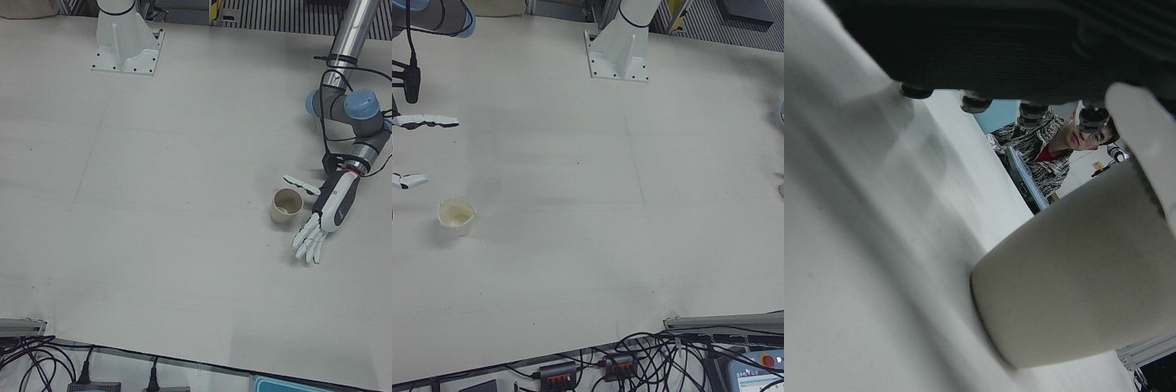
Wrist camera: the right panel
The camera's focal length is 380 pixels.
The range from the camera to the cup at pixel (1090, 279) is 14 cm.
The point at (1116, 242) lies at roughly 13 cm from the camera.
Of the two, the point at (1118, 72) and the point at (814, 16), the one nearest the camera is the point at (1118, 72).
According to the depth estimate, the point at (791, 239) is 9 cm from the camera.
